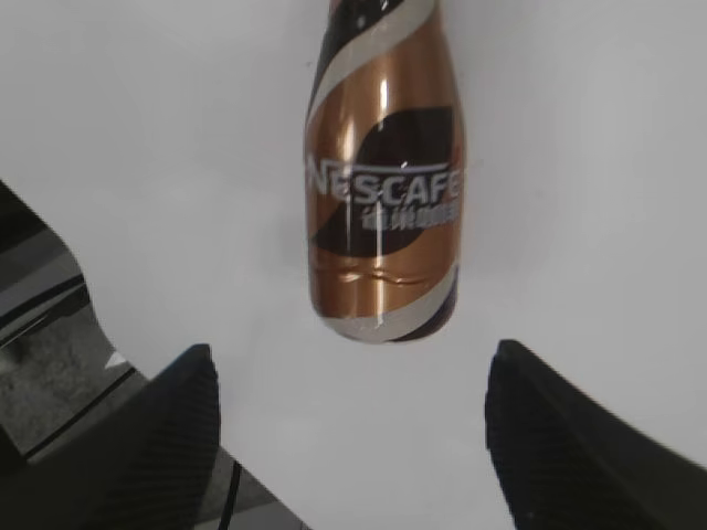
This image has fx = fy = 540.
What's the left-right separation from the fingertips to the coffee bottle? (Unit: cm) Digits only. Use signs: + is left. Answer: -1.2
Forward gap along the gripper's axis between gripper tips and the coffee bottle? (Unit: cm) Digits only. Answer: 6.3
